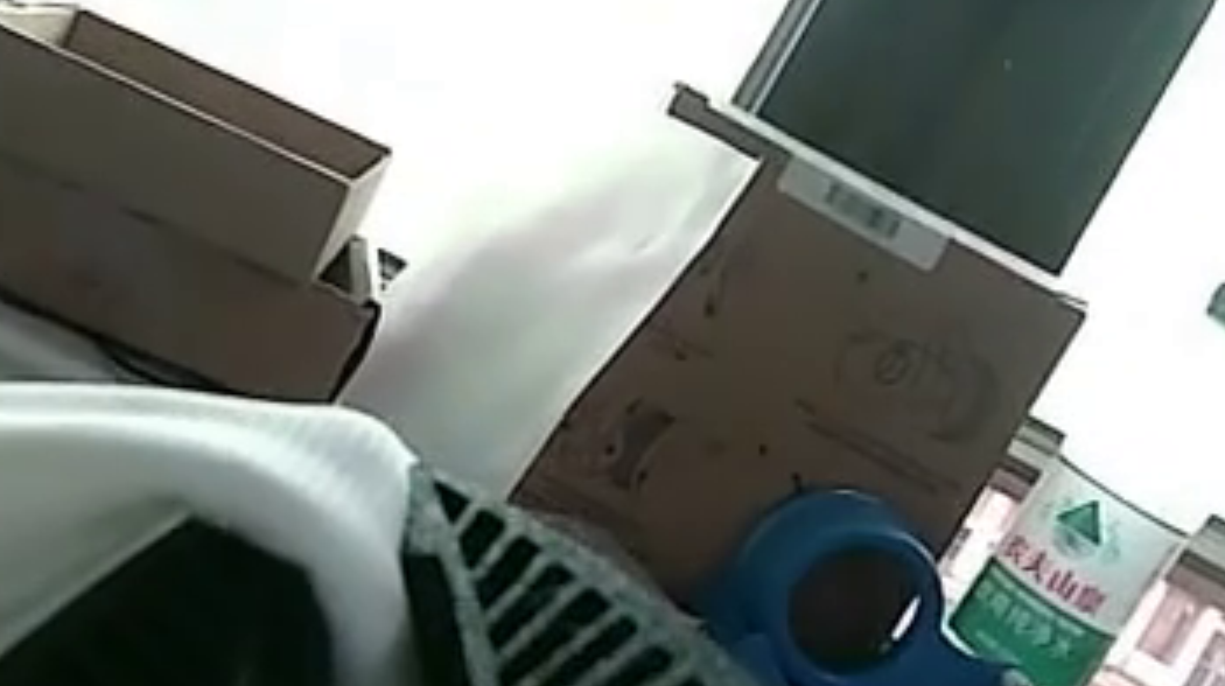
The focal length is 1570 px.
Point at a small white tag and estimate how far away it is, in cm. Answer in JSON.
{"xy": [813, 187], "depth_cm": 60.5}
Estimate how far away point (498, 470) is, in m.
0.531
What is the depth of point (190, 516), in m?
0.124
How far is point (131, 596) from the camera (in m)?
0.111
